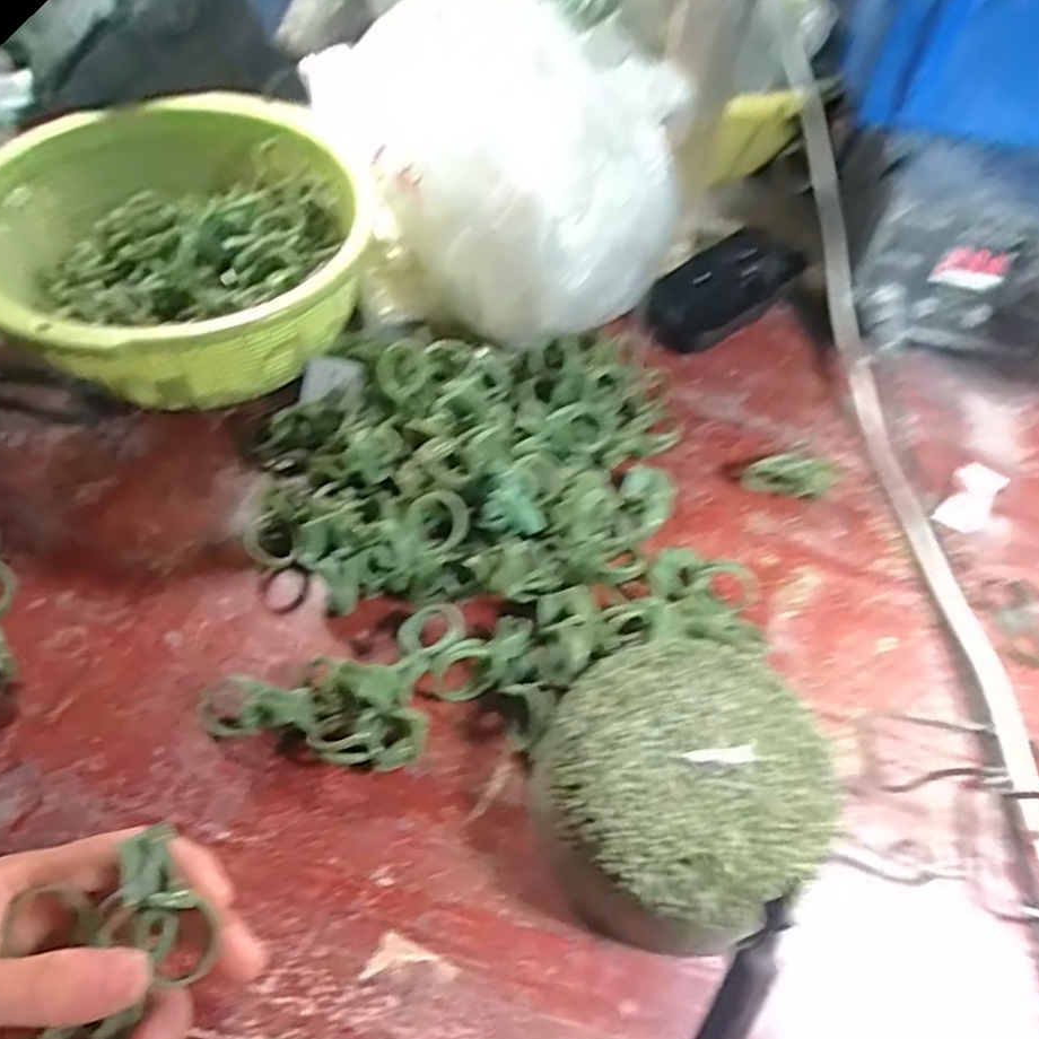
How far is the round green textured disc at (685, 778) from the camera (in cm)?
27.7
